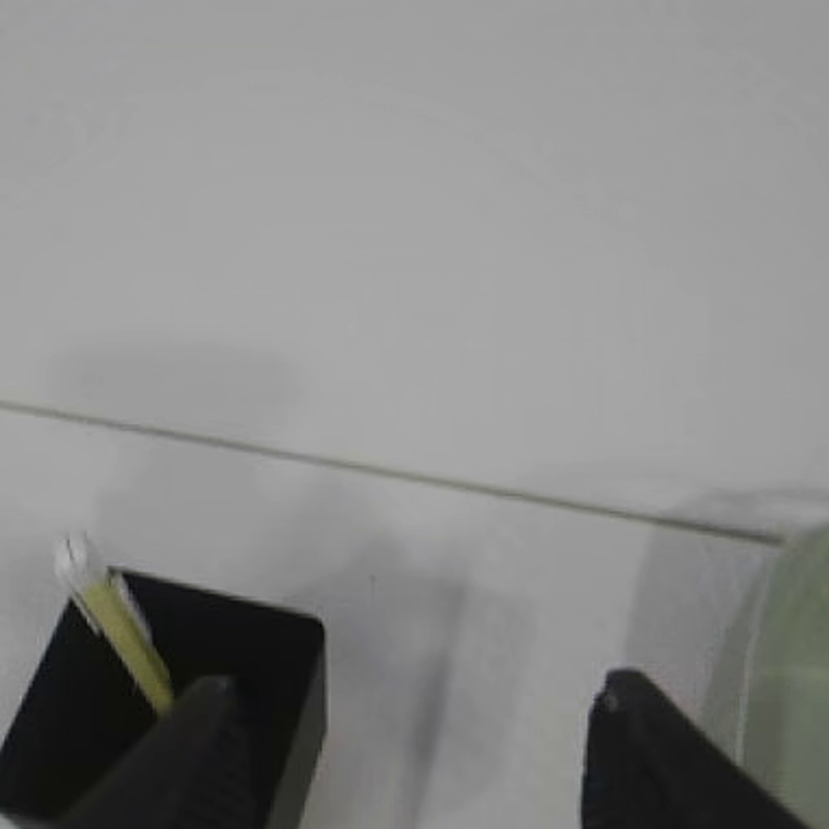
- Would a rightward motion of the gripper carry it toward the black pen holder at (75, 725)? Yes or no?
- no
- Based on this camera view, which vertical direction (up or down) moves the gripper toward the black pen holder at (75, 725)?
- down
